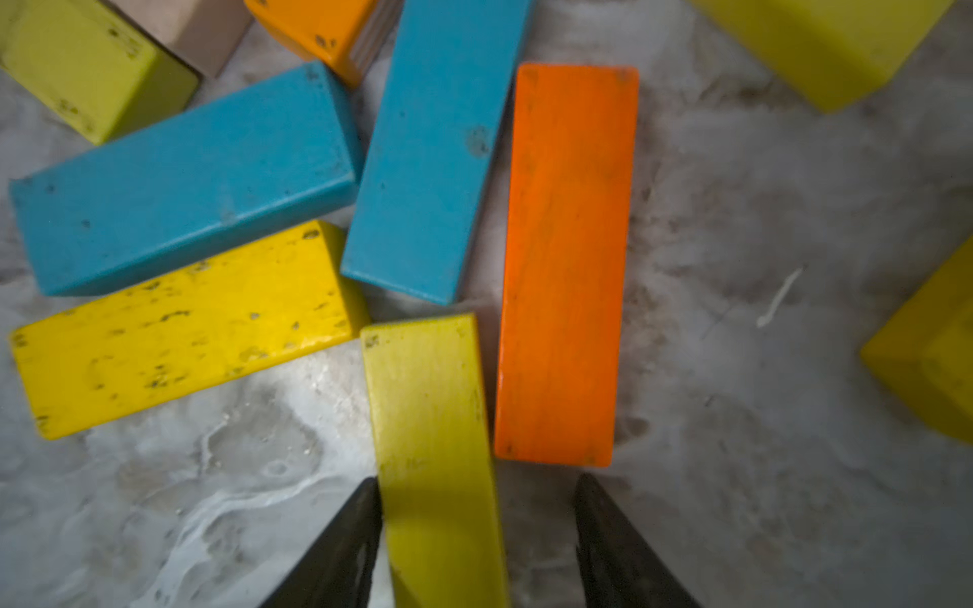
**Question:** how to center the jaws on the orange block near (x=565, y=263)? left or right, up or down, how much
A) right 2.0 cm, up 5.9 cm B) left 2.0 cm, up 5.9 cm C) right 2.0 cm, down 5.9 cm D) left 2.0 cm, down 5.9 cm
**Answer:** A

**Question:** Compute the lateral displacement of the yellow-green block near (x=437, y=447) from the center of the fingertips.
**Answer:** Left 1.1 cm.

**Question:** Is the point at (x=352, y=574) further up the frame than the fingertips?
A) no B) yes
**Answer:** A

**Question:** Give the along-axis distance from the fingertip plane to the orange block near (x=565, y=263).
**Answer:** 1.5 cm.

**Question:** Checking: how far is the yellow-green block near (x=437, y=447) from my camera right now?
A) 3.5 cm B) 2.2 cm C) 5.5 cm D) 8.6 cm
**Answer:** D

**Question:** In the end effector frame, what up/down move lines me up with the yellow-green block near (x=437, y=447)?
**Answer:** Up 1.8 cm.

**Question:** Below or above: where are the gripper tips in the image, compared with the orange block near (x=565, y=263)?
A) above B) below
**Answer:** B

